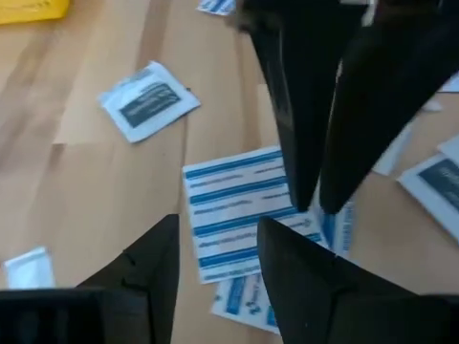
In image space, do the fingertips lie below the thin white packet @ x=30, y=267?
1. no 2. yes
1. no
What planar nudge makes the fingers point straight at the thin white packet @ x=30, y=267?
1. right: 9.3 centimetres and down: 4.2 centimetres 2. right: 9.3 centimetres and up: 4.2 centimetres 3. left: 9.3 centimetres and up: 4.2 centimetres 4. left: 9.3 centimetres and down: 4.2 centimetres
4. left: 9.3 centimetres and down: 4.2 centimetres
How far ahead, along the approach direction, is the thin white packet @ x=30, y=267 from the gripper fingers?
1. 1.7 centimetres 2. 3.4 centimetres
2. 3.4 centimetres
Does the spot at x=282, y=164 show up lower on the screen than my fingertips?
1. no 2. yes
1. no
